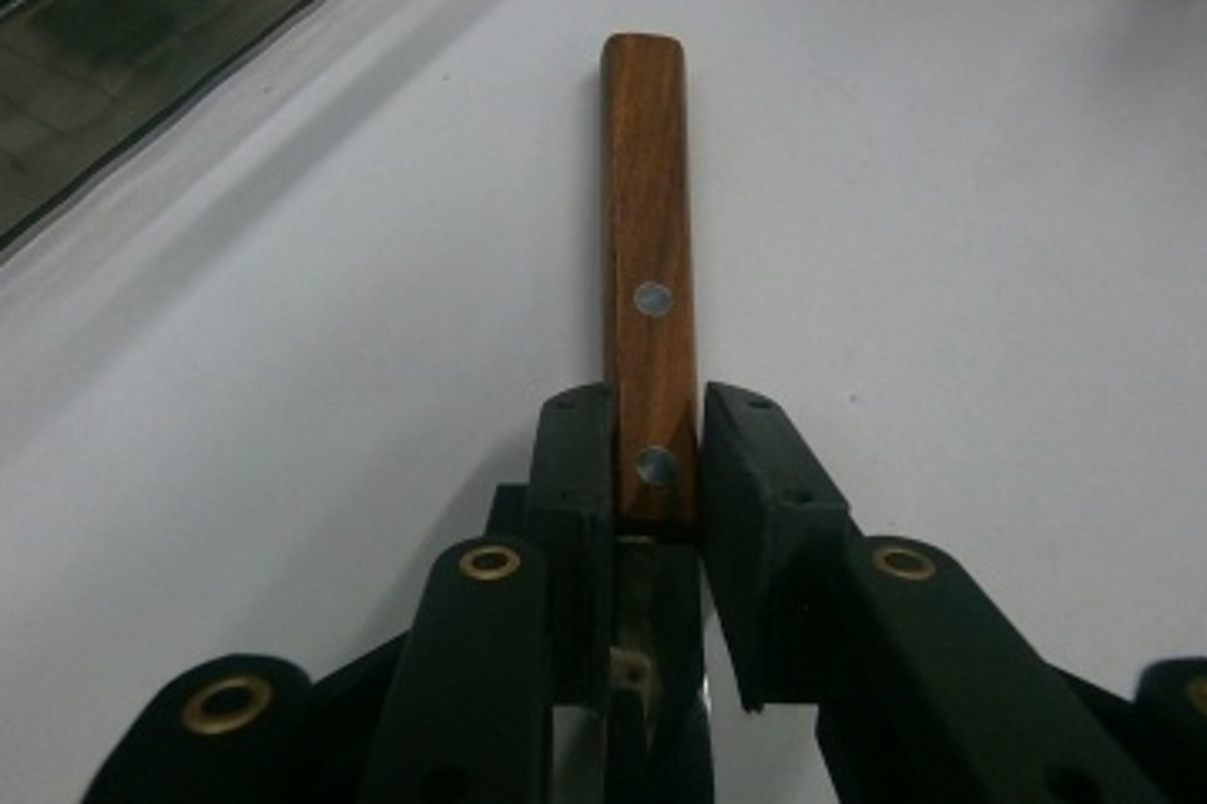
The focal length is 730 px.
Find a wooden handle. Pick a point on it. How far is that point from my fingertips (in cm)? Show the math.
Where the fingertips would meet: pixel (652, 450), depth ≈ 11.4 cm
Wooden handle: pixel (645, 273), depth ≈ 10.6 cm
Forward = object depth − fingertip depth = 10.6 − 11.4 = -0.8 cm
Right of the fingertips ≈ -0.2 cm
Down from the fingertips ≈ -2.6 cm
Total distance = √(forward² + right² + down²) = √((-0.8)² + (-0.2)² + (-2.6)²) = 2.7 cm
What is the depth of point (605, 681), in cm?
7.3
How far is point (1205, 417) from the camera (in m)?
0.121
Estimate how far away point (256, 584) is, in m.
0.104
